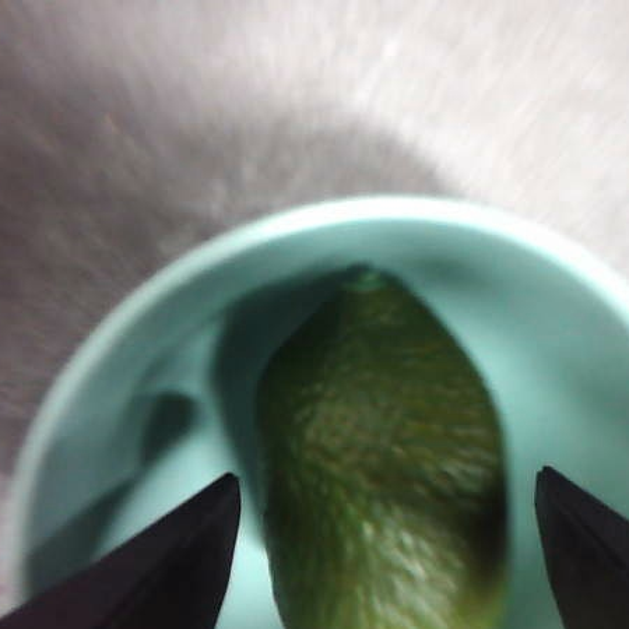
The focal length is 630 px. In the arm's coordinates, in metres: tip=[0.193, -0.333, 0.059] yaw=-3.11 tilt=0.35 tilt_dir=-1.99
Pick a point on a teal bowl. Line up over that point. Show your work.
Teal bowl: pixel (590, 380)
Spot straight below the gripper: (395, 488)
Gap right in the image ≈ 0.042 m
Gap up in the image ≈ 0.020 m
Image right, in the arm's axes = (cos(yaw), sin(yaw)) = (cos(-3.11), sin(-3.11)) = (-1.000, -0.032)
Image up, in the arm's axes = (-sin(yaw), cos(yaw)) = (0.032, -1.000)
Move = gap right × image right + gap up × image up = 0.042 × (-1.000, -0.032) + 0.020 × (0.032, -1.000) = (-0.041, -0.021) m
Goal = tip + move = (0.193, -0.333) + (-0.041, -0.021) = (0.152, -0.354) m
Distance to move = √((-0.041)² + (-0.021)²) = 0.046 m
Lined up before moving (within 0.02 m)? 0.046 ≥ 0.02, so no
